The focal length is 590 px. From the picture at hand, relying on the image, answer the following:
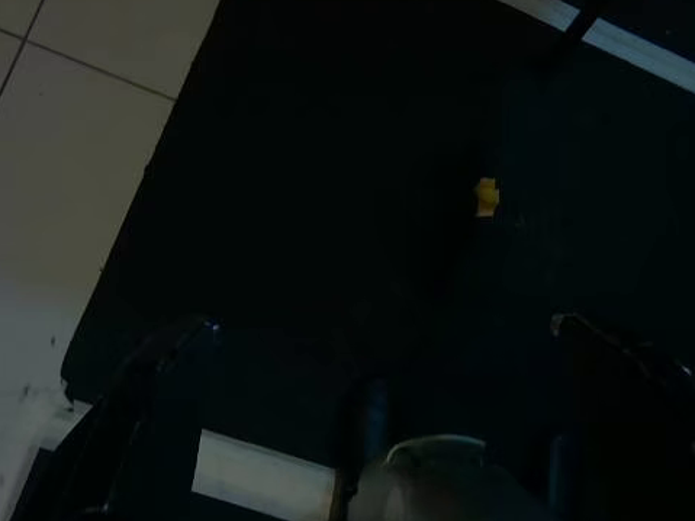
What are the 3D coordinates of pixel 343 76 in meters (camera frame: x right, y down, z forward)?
(-0.003, -0.223, 0.716)

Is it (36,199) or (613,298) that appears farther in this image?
(613,298)

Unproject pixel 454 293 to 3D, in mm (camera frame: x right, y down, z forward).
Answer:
(131, 40, 715)

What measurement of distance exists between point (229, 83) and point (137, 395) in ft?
2.197

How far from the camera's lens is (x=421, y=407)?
0.701 metres

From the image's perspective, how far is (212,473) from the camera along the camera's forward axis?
0.665 metres

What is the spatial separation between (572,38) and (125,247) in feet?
1.880

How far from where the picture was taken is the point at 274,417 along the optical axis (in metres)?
0.678

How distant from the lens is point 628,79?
0.760 meters

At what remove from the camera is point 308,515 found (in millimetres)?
675

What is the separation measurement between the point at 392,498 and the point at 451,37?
57.7cm

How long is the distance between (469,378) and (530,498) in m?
0.445

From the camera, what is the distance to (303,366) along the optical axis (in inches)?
27.03

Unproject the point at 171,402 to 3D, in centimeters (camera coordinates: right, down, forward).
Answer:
(-2.5, 2.0, 8.5)

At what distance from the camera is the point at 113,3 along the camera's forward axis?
68.8 centimetres

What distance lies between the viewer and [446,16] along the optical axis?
0.734 metres

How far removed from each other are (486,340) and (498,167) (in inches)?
8.36

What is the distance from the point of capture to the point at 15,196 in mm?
660

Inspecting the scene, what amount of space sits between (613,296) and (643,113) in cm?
24.1

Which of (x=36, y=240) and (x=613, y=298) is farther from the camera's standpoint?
(x=613, y=298)
